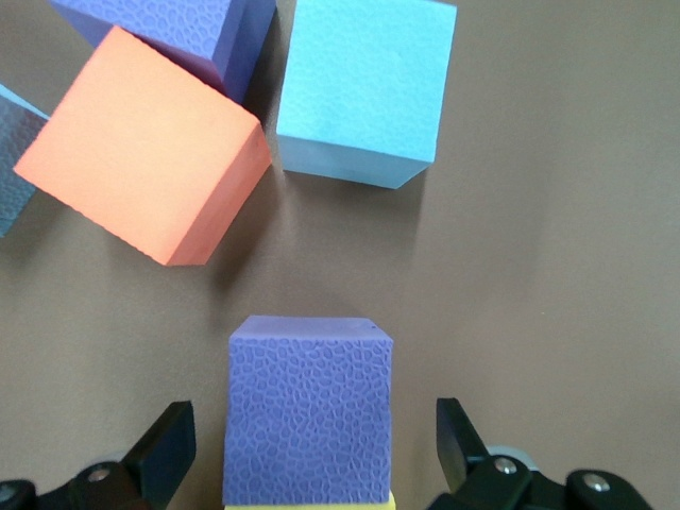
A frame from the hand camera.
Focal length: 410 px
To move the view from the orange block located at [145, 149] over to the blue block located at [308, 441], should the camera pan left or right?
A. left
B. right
B
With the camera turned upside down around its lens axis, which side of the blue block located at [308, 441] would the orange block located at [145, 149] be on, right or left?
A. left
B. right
B
